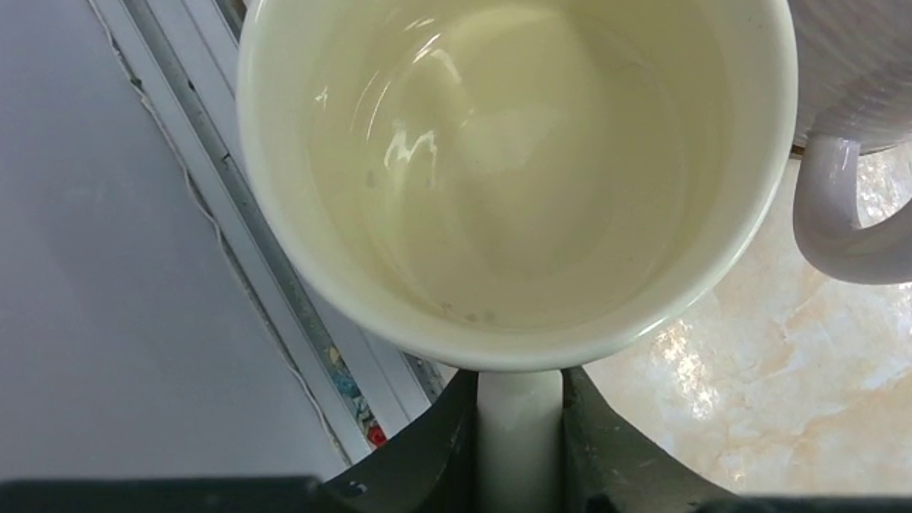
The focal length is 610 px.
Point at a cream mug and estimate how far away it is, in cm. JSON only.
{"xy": [364, 123], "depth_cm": 12.5}
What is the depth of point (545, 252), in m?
0.134
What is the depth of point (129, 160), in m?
0.210
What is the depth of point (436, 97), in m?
0.132
